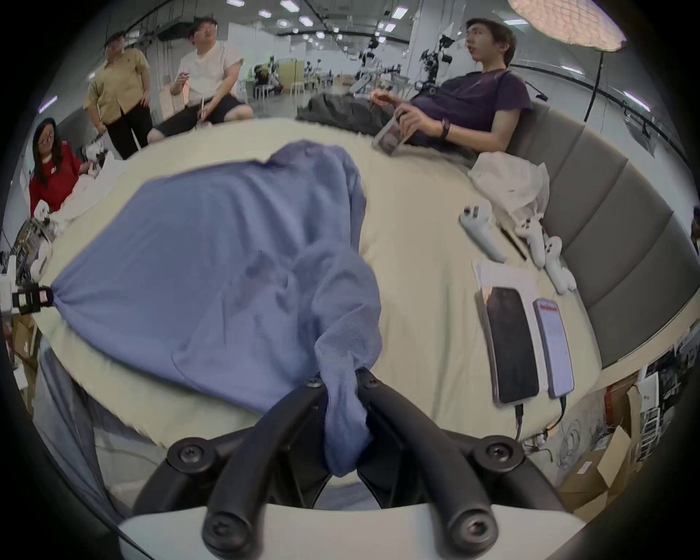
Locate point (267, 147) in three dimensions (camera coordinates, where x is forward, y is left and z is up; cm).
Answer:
(48.2, 23.6, 38.1)

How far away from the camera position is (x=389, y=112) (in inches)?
22.00

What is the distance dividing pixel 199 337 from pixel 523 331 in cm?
41.0

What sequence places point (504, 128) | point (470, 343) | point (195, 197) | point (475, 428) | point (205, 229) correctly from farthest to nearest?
point (504, 128), point (195, 197), point (205, 229), point (470, 343), point (475, 428)

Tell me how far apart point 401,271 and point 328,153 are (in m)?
0.324

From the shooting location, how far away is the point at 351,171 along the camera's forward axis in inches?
15.21

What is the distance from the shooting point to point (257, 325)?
0.195 metres

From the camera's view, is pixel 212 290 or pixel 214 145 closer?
pixel 212 290

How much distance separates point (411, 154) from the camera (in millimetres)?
535

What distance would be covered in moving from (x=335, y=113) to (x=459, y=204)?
51.5 cm

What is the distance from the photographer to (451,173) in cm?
49.2

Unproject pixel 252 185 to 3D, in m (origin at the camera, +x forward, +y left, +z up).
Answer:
(0.356, 0.196, 0.191)

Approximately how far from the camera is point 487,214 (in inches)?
12.32

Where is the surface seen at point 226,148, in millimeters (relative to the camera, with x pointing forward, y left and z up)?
(487, 389, 416)

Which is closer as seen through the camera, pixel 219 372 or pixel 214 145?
pixel 219 372

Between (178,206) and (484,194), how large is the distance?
0.722 metres

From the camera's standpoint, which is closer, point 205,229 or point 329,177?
point 205,229

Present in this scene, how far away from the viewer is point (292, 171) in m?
0.394

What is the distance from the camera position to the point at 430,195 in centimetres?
39.7

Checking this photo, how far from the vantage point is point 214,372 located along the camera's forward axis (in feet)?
0.516

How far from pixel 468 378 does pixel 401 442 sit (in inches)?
7.45

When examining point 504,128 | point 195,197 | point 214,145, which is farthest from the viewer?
point 214,145

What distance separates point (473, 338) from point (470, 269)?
0.117m
